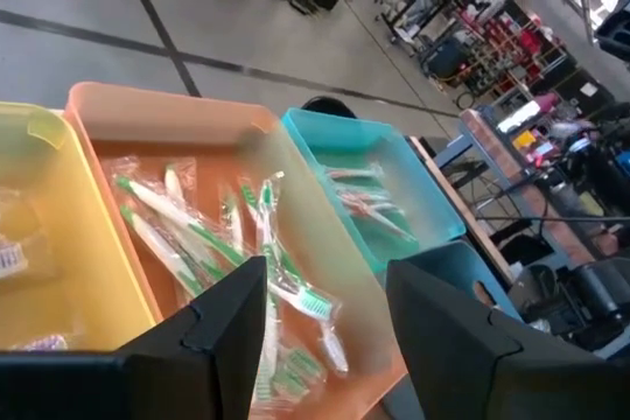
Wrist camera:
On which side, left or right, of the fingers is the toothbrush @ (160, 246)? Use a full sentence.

Compared with the jaws, the toothbrush @ (160, 246) is off to the left.

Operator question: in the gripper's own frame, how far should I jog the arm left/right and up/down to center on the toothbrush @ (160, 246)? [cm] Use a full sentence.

To center the toothbrush @ (160, 246) on the tool axis, the gripper moves 9.8 cm to the left and 5.2 cm down.

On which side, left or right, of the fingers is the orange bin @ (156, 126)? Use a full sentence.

Compared with the jaws, the orange bin @ (156, 126) is off to the left.

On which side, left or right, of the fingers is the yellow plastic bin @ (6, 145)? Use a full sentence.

Compared with the jaws, the yellow plastic bin @ (6, 145) is off to the left.

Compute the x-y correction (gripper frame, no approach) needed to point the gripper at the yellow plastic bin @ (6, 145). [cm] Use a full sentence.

The alignment correction needed for the yellow plastic bin @ (6, 145) in gripper coordinates is 16.5 cm to the left and 2.1 cm up.

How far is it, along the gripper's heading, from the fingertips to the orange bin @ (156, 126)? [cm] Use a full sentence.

Projected onto the approach axis, the distance from the fingertips to the orange bin @ (156, 126) comes to 20.3 cm.

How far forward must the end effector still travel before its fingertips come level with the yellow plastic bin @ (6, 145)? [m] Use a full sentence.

The yellow plastic bin @ (6, 145) lies ahead of the gripper tips, along the gripper axis, by 0.107 m.

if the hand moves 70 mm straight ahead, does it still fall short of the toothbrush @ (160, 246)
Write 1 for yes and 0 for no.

1

